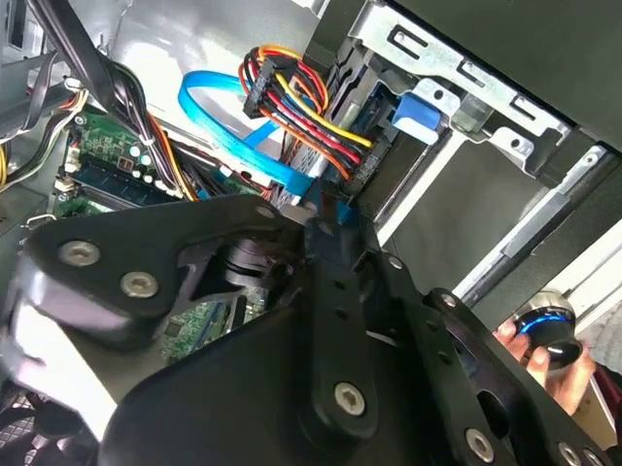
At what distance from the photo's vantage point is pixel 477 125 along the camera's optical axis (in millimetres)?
142

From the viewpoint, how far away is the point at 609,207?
138mm

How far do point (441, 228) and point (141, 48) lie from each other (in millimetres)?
241

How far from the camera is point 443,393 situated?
0.073m

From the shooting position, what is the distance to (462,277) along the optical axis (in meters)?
0.171

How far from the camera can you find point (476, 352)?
0.103m

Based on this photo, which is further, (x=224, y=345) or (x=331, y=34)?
(x=331, y=34)

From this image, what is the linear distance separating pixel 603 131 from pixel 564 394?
15.41 inches

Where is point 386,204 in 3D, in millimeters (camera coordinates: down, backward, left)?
(-11, -163, -33)

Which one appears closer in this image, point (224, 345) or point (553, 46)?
point (224, 345)

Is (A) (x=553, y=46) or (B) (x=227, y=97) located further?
(B) (x=227, y=97)

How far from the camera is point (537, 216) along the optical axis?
148 millimetres

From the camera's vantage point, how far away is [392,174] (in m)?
0.156

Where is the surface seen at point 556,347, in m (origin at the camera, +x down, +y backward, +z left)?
(0.112, -0.369, -0.239)

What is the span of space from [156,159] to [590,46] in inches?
8.61

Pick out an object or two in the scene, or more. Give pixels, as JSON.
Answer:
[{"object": "flat blue data cable", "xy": [220, 133]}]

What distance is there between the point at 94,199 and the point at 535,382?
0.314m

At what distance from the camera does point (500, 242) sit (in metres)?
0.157
